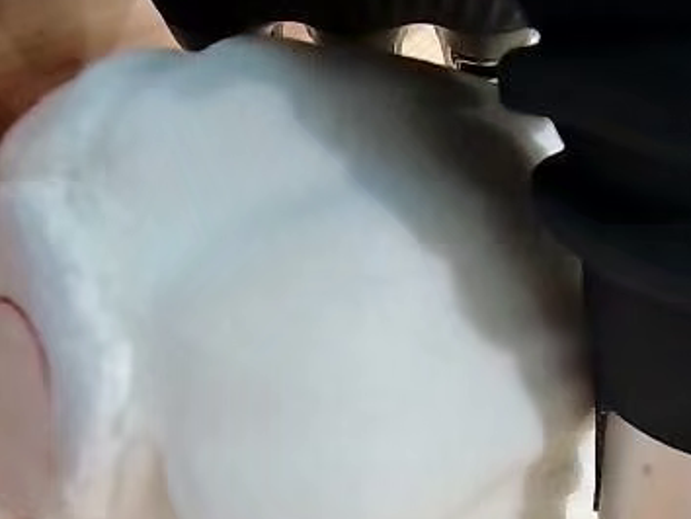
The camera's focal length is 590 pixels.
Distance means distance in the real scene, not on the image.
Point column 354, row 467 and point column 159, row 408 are 2.4 centimeters apart.
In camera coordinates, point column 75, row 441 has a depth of 7.1 centimeters.
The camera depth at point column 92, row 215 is 7.6 centimeters.
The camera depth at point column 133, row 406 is 7.1 centimeters.
